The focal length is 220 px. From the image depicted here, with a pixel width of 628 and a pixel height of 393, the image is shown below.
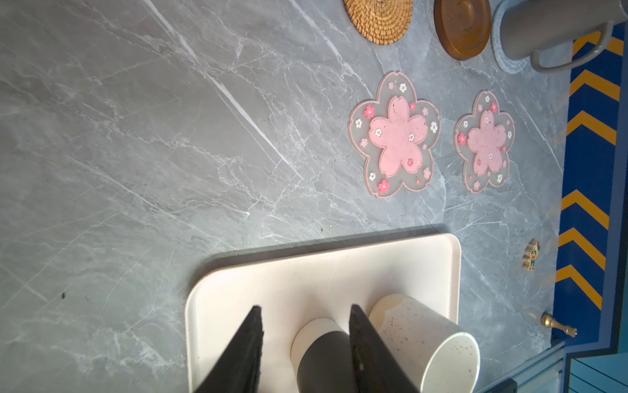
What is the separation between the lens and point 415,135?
1.009ft

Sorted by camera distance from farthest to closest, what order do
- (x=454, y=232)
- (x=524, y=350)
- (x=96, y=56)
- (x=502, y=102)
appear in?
(x=524, y=350)
(x=502, y=102)
(x=454, y=232)
(x=96, y=56)

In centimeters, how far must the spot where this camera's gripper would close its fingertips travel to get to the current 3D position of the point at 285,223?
15.7

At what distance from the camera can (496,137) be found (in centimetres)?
37.5

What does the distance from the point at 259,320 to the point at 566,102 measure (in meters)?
0.712

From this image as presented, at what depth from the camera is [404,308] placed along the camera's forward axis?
0.264 metres

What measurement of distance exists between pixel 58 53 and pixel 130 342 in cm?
23.3

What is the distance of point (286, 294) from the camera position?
252 millimetres

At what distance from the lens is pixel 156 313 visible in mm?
207

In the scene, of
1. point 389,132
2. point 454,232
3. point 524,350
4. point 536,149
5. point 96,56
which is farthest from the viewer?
point 524,350

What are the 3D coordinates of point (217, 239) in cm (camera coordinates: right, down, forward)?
(-9.0, 4.4, 22.3)

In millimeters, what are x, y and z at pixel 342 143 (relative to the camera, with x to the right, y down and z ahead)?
(44, -56, 269)

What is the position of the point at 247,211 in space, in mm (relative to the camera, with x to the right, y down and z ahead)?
(-61, 19, 232)

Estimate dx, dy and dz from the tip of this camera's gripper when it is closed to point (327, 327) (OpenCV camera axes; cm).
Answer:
(2.5, 9.3, 15.8)

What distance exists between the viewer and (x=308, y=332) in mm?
251

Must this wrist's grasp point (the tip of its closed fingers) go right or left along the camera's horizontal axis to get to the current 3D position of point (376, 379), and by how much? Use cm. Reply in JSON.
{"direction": "right", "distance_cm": 2.0}

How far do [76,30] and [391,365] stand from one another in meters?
0.287

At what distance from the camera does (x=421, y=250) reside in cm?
32.7

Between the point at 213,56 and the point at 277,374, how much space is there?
327mm

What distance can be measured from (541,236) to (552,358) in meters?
0.293

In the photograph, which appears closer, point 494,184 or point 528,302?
point 494,184

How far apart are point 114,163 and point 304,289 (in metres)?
0.219

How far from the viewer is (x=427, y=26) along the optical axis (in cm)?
30.6

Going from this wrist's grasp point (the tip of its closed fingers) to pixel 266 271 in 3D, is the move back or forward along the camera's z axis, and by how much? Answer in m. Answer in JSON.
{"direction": "forward", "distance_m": 0.147}

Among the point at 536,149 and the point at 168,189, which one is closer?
the point at 168,189

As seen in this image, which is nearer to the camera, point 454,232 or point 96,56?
point 96,56

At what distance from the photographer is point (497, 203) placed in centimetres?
39.4
